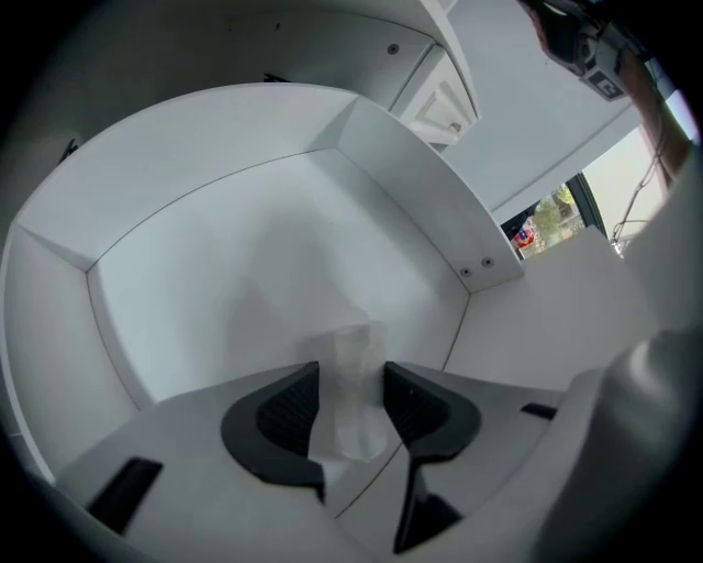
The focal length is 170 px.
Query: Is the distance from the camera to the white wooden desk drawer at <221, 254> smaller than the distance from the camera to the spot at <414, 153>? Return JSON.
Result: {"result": true}
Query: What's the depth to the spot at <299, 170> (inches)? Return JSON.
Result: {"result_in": 5.8}
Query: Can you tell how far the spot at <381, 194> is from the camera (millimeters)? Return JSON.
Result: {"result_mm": 186}
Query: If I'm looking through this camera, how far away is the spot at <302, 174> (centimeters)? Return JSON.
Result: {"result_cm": 14.8}
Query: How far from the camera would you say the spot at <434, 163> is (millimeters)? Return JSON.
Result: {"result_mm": 140}
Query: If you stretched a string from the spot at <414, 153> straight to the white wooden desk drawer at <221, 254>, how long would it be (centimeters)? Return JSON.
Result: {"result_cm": 20.3}
